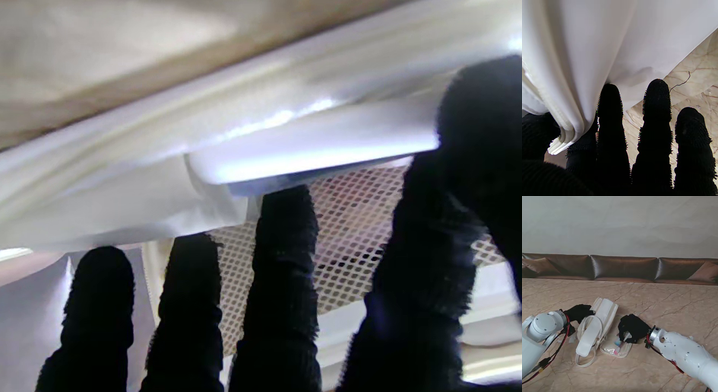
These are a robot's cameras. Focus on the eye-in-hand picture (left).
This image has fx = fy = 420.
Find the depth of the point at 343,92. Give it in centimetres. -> Depth: 6.7 centimeters.
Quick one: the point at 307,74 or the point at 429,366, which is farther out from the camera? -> That's the point at 429,366.
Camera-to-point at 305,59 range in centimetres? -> I'd estimate 6.3 centimeters.
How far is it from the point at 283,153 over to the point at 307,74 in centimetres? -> roughly 2.1 centimeters
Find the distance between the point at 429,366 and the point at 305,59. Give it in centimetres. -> About 6.6 centimeters.
